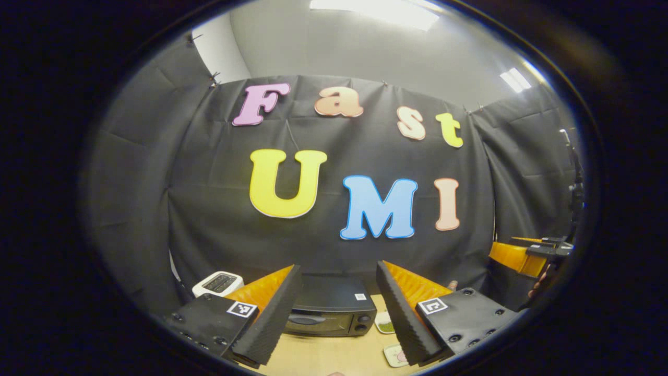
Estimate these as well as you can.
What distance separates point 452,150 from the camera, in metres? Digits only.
0.832
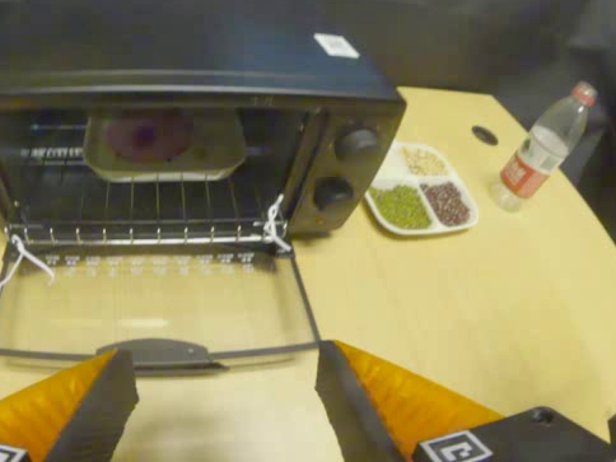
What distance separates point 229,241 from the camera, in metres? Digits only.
0.361
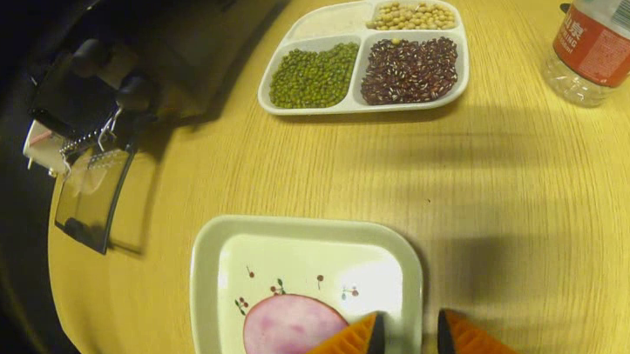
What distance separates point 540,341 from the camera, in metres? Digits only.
0.091
